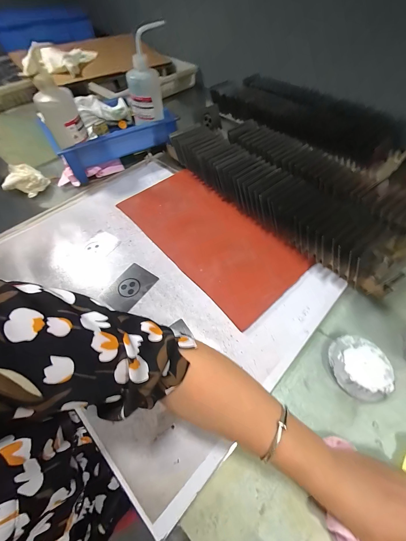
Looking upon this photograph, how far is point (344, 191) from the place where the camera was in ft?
1.311

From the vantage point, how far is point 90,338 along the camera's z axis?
0.178 m

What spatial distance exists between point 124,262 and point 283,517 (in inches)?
16.04

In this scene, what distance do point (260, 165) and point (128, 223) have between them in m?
0.295

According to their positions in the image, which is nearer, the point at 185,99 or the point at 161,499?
the point at 161,499

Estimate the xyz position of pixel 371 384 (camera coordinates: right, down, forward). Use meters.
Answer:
(0.227, 0.154, 0.309)

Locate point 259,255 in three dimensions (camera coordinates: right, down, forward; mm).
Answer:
(107, -28, 432)

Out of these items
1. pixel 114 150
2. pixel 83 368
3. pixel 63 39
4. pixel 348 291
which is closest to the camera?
pixel 83 368

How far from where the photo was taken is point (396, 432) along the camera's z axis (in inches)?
11.26

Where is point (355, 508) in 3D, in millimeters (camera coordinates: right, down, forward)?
(135, 211, 203)

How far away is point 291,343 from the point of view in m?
0.343

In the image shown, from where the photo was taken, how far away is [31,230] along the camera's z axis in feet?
1.600

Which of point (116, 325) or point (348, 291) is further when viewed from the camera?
point (348, 291)

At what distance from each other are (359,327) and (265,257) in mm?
188

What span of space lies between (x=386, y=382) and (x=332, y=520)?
0.576 ft

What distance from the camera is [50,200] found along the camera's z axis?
22.39 inches

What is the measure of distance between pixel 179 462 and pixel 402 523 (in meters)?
0.210

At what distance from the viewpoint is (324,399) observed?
30.6cm

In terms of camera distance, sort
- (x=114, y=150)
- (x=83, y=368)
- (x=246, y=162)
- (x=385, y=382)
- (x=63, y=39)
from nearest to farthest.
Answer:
(x=83, y=368) < (x=385, y=382) < (x=246, y=162) < (x=114, y=150) < (x=63, y=39)

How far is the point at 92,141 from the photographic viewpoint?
530 millimetres

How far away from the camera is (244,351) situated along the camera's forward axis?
1.099 feet

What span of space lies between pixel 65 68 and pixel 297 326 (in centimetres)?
114.4

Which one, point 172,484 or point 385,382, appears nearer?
point 172,484
